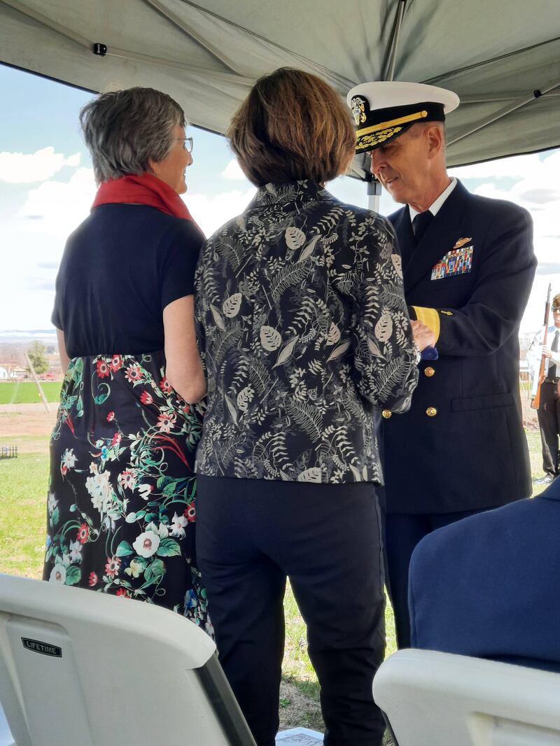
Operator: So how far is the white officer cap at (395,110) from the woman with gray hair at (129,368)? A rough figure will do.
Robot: 112 centimeters
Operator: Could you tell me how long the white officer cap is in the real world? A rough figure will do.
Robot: 30 centimeters
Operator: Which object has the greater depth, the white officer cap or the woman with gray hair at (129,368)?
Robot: the white officer cap
